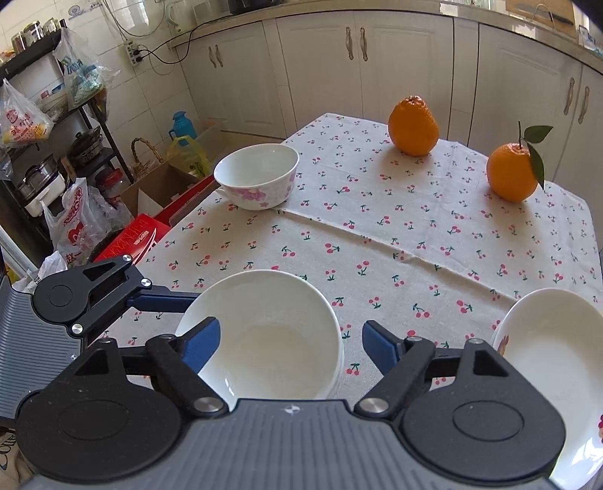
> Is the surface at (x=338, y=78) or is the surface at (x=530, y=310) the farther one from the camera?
the surface at (x=338, y=78)
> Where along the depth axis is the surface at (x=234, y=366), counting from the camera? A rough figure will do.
163 millimetres
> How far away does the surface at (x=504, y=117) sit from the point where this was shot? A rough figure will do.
674 millimetres
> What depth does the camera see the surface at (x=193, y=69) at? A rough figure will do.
1405 millimetres
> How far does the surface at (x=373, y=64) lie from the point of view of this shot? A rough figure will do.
856 millimetres
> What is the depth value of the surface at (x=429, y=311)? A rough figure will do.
234 millimetres
